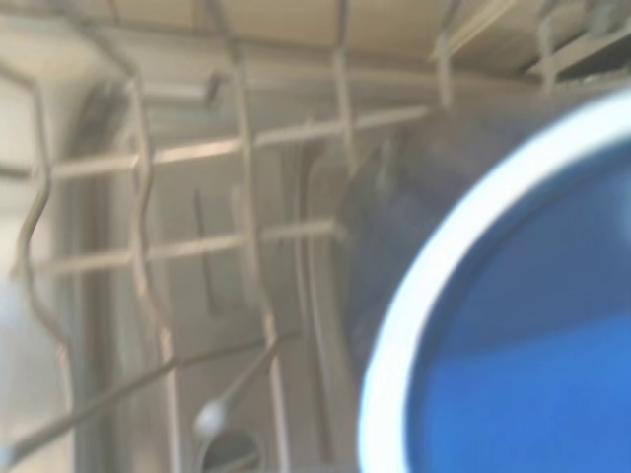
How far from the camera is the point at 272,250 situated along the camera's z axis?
28.8cm

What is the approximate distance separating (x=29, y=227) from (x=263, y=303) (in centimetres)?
10.6

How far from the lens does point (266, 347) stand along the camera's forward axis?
0.282 metres

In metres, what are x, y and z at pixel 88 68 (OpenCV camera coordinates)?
(-0.099, -0.072, 0.250)

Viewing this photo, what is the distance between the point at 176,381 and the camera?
26.3cm

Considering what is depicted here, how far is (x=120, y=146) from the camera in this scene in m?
0.255

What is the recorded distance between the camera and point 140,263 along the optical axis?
0.847 feet

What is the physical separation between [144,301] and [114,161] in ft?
0.202

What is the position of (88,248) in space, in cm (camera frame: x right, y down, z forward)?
(-9.8, 0.4, 24.7)

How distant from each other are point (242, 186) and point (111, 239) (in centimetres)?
6.5

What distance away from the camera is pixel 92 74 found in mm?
250

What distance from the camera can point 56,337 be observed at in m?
0.238

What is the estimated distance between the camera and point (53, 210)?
241mm

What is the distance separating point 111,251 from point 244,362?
7.8 centimetres

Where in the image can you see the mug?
(533, 334)
